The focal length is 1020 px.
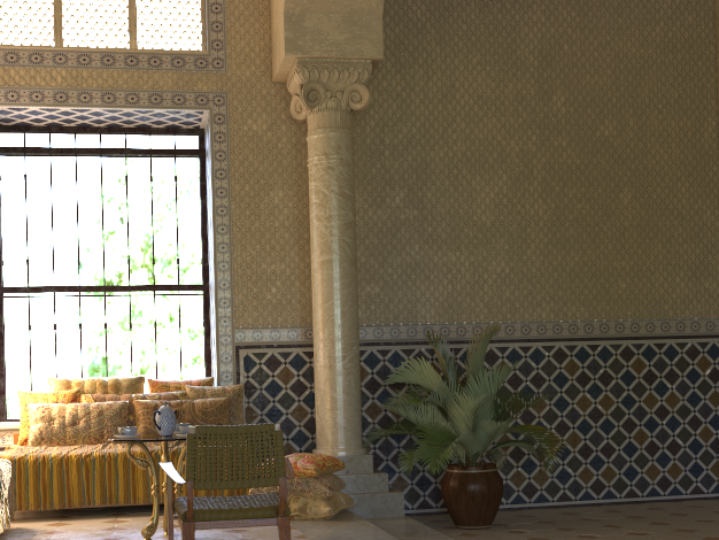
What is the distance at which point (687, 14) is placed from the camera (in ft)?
48.8

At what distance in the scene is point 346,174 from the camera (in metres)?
12.6

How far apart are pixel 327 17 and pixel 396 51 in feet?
5.23

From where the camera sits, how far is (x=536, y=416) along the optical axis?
1377 centimetres

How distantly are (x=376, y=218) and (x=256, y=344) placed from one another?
2300mm

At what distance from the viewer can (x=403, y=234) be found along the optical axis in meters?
13.6

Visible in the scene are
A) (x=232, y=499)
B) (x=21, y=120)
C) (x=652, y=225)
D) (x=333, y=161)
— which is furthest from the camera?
(x=652, y=225)

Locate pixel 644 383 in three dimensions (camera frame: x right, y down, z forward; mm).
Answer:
(3960, 1574, 14162)

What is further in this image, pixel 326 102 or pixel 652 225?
pixel 652 225

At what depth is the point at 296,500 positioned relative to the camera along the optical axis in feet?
34.7

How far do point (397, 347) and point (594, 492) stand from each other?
341cm

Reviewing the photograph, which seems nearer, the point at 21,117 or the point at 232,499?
the point at 232,499

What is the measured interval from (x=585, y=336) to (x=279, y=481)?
831 cm

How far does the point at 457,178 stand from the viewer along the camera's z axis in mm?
13886

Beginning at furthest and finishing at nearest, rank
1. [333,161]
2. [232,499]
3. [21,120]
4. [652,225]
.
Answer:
[652,225] > [21,120] > [333,161] > [232,499]

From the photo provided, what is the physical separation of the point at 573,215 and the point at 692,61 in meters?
2.85

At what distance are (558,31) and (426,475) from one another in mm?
6324

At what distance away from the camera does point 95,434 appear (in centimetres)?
1174

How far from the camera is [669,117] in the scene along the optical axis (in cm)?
1466

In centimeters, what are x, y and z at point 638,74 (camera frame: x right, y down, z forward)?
(387, -270, 1463)

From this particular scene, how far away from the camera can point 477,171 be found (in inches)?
549

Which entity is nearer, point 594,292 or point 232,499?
point 232,499

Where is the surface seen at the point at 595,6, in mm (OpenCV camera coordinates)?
(3250, -3611, 14587)
